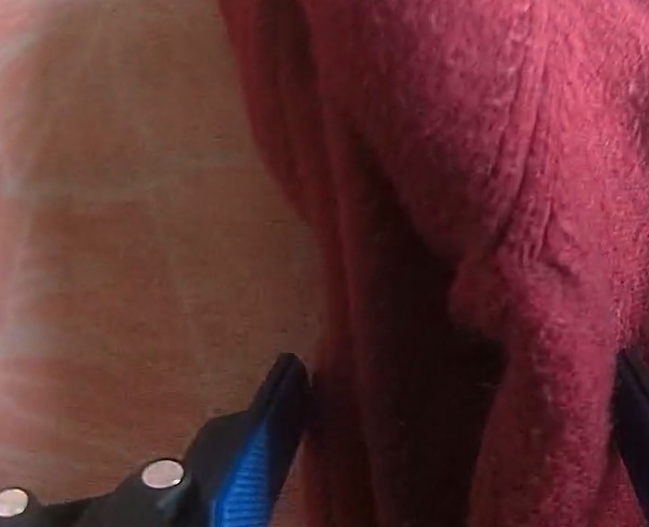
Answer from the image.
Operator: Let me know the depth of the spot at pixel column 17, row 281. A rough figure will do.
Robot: approximately 15 centimeters
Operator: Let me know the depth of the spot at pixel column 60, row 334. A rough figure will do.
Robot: approximately 15 centimeters
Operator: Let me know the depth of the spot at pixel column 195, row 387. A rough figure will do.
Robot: approximately 15 centimeters
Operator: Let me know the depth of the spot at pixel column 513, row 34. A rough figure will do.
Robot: approximately 10 centimeters
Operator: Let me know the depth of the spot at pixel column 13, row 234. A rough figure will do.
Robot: approximately 16 centimeters
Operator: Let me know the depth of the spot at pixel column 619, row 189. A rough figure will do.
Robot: approximately 11 centimeters
